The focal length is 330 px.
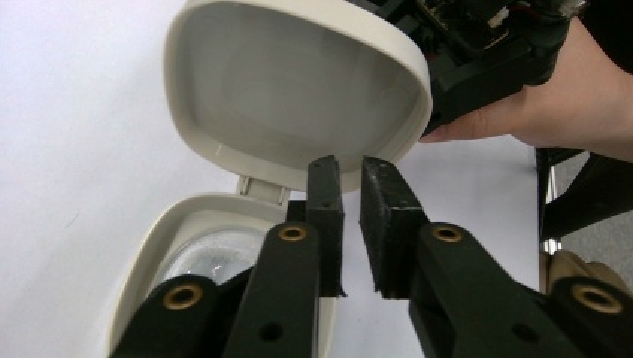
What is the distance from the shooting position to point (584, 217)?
42.0 cm

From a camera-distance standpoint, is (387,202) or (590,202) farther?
(590,202)

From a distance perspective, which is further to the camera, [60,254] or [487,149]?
[487,149]

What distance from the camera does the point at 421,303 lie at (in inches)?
2.90

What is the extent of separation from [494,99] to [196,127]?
4.93 inches

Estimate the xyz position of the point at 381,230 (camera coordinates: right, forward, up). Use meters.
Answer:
(0.016, 0.081, -0.013)

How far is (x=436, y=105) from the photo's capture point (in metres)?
0.135

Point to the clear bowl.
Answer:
(205, 254)

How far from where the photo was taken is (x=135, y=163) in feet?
0.732

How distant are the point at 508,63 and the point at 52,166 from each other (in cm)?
26.1

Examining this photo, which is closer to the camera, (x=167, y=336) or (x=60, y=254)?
(x=167, y=336)

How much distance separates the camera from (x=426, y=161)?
295 mm

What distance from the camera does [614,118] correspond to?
170 millimetres

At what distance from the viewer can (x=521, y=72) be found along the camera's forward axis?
131 millimetres

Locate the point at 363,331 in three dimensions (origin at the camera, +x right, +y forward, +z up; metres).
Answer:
(0.032, 0.223, -0.105)

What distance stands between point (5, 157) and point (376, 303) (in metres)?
0.262

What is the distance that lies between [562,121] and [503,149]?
18.1 centimetres

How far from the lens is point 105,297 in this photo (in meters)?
0.188
